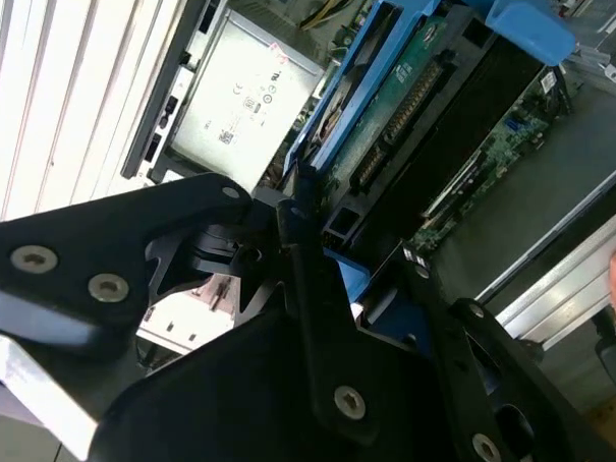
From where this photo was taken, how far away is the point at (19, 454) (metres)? 1.152 metres
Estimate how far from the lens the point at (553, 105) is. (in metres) 0.377 metres
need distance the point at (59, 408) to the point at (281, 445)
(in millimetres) 36 millimetres
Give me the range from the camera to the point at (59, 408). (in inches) 2.5 inches
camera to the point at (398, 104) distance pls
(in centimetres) 11.5 centimetres
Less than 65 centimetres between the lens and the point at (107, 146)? yes
